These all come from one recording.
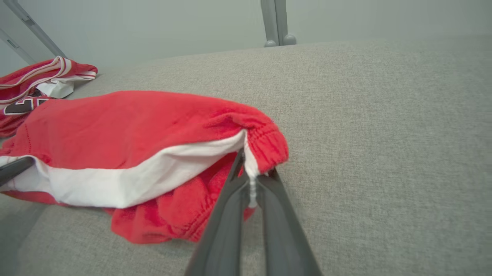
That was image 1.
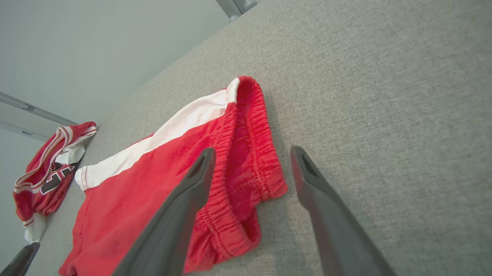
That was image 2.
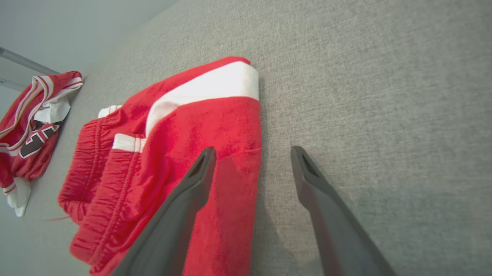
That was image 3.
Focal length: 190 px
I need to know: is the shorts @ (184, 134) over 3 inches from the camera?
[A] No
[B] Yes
B
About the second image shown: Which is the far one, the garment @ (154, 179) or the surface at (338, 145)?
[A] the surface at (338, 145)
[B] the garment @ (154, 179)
B
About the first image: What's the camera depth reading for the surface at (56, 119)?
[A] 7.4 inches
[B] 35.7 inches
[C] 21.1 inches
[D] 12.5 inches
A
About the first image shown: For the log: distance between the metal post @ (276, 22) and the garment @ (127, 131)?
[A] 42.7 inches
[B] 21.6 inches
B
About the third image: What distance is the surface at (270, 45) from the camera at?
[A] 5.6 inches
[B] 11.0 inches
A
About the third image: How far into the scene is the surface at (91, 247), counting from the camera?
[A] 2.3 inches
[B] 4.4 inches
B
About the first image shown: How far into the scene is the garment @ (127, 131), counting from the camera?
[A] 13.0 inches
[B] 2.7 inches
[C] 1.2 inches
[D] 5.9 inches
D
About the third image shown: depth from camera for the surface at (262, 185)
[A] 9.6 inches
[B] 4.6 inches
B
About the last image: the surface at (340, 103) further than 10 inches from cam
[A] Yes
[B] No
B
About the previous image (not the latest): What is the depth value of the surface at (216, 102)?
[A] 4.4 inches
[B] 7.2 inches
B
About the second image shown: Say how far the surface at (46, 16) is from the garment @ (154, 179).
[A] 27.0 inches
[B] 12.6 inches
A
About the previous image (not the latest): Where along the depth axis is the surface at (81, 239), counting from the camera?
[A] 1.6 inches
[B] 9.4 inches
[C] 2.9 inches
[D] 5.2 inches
B
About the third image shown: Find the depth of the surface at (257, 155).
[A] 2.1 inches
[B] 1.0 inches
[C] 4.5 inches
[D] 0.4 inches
C
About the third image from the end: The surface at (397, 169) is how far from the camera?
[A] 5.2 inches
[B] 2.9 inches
A
